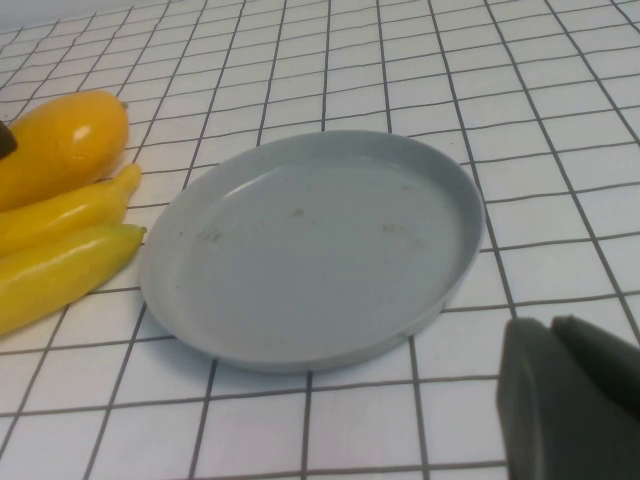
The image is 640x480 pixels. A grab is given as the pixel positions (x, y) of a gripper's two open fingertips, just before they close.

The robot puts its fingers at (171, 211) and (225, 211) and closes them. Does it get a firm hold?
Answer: Yes

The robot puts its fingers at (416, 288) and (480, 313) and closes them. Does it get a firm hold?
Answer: Yes

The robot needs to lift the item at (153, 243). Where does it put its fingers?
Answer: [[160, 389], [222, 309]]

